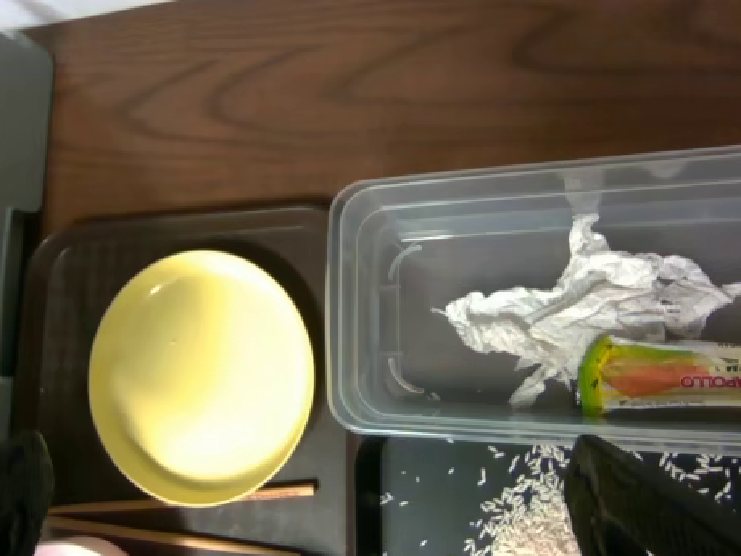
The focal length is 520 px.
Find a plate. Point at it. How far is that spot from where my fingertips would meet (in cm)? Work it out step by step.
Where the fingertips would meet: at (300, 479), depth ≈ 9.5 cm
Plate: at (200, 369), depth ≈ 40.4 cm
Ahead = object depth - fingertip depth = 40.4 - 9.5 = 30.9 cm
Right of the fingertips ≈ -7.8 cm
Down from the fingertips ≈ 2.9 cm
Straight-line distance = sqrt(ahead^2 + right^2 + down^2) = sqrt(30.9^2 + (-7.8)^2 + 2.9^2) = 32.0 cm
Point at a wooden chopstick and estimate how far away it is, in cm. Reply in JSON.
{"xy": [200, 542], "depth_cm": 38.4}
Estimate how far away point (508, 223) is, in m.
0.329
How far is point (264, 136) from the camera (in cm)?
42.0
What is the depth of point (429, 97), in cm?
38.2
